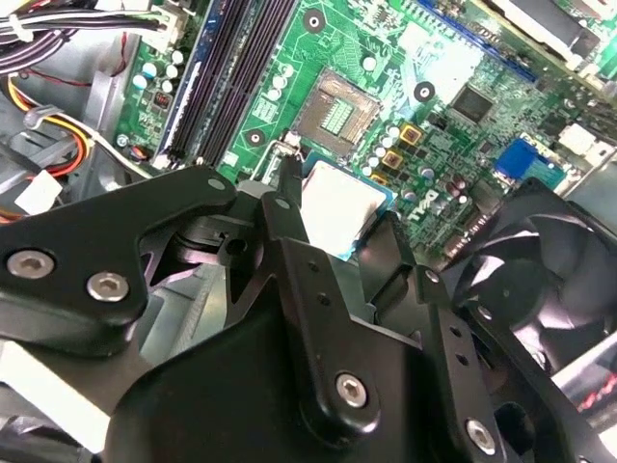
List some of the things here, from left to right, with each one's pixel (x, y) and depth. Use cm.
1. multicolored wire bundle: [36, 31]; 16.5 cm
2. multicolored wire bundle: [83, 145]; 22.4 cm
3. green computer motherboard: [147, 108]; 23.3 cm
4. metal CPU socket: [336, 115]; 23.1 cm
5. green computer motherboard: [446, 107]; 22.9 cm
6. black cooling fan: [542, 266]; 17.2 cm

